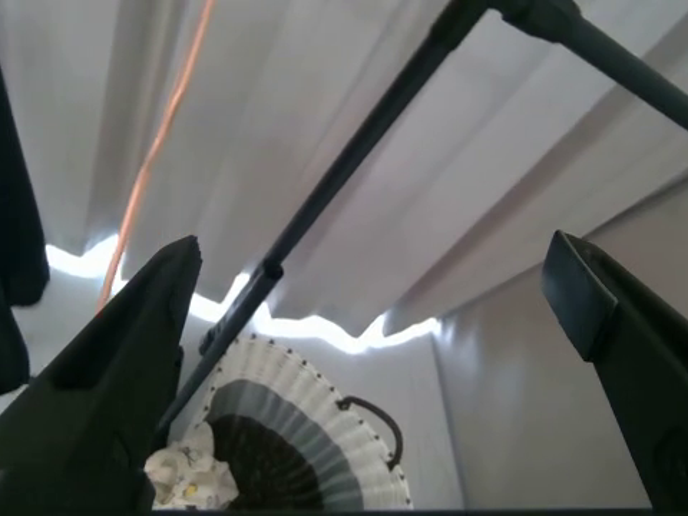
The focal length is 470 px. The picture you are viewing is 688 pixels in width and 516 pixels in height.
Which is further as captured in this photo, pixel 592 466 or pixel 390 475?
pixel 592 466

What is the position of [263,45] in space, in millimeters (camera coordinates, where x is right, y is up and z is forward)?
(-127, 334, 719)

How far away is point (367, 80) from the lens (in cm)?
76.5

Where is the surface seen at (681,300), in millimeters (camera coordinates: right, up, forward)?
(725, -91, 991)

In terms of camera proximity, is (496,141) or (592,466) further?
(592,466)

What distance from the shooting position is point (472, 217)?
104.7 cm

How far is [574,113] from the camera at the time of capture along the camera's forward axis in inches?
33.04

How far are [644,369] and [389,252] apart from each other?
3.264 ft

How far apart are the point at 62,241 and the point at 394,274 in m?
0.797

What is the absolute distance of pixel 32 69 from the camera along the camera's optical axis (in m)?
0.738

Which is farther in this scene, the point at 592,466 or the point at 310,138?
the point at 592,466

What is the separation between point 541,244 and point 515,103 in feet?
1.588

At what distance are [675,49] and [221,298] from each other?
3.573 ft

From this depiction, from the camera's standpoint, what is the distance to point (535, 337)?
127.0 cm

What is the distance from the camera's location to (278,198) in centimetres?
96.9

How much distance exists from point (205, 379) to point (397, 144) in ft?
1.760

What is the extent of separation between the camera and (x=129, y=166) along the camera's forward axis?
35.74 inches

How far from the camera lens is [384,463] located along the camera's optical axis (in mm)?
771

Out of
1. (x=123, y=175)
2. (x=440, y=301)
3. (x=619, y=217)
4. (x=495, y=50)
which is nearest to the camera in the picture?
(x=495, y=50)

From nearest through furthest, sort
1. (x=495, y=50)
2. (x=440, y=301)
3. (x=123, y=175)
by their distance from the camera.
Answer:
(x=495, y=50) < (x=123, y=175) < (x=440, y=301)

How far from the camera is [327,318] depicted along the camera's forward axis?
1.340 meters

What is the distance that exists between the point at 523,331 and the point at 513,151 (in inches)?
23.80

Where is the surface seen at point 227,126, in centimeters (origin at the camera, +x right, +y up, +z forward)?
(-21.3, 23.9, 83.7)
